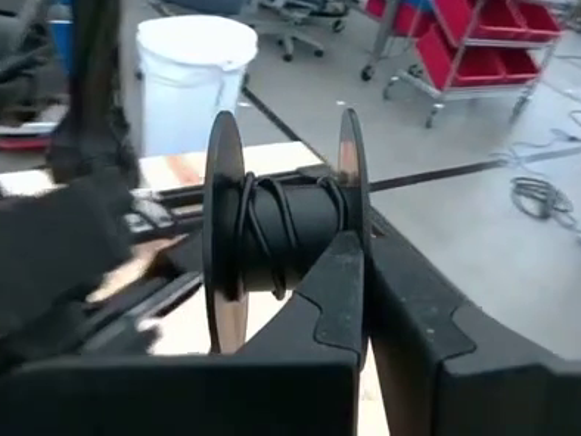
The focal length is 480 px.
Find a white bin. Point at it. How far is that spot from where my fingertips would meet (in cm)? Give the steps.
Where the fingertips would meet: pixel (365, 254), depth: about 10.9 cm
White bin: pixel (196, 50), depth: about 164.8 cm
Ahead = object depth - fingertip depth = 164.8 - 10.9 = 153.9 cm
Right of the fingertips: about -43.6 cm
Down from the fingertips: about -44.3 cm
Straight-line distance = sqrt(ahead^2 + right^2 + down^2) = sqrt(153.9^2 + (-43.6)^2 + (-44.3)^2) = 166.0 cm
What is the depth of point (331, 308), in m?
0.07
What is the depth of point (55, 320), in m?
0.17
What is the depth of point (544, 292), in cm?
201.9
